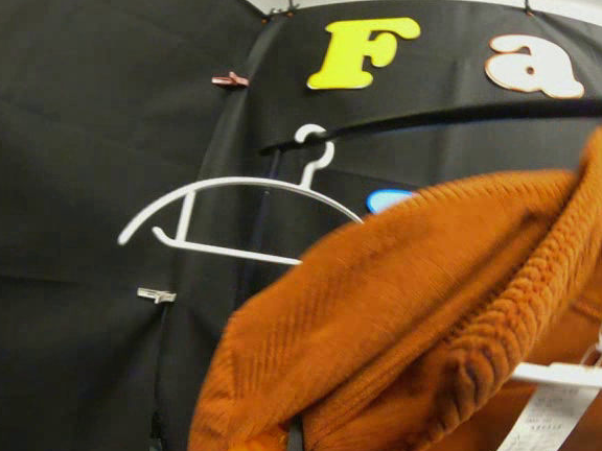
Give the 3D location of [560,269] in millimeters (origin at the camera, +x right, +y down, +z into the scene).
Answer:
(74, 12, 74)

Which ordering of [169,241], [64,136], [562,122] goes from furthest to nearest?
[64,136]
[562,122]
[169,241]

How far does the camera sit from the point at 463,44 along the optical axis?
66.0cm

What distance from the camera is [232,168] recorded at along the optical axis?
93.5 centimetres

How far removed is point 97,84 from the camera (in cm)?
63.8

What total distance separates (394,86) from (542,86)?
0.363m

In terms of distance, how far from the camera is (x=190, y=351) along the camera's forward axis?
2.867 ft

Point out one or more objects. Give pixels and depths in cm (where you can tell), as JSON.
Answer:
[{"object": "black rail", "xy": [479, 113], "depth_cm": 21.1}, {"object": "rust-orange ribbed sweater", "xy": [416, 319], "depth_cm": 8.6}, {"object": "empty white hanger", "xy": [228, 215]}, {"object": "paper tag", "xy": [541, 429]}]

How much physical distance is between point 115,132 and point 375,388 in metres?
0.858

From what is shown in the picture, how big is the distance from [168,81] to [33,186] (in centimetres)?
48.0

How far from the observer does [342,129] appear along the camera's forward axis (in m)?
0.358

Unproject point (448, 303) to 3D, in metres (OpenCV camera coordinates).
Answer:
(0.042, 0.024, 0.086)

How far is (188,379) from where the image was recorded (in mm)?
859

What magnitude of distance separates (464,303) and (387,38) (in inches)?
37.18

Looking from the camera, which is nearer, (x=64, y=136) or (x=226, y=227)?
(x=64, y=136)

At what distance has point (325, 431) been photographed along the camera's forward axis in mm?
81

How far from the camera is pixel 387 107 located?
72.8 cm

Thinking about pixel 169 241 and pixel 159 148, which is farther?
pixel 159 148
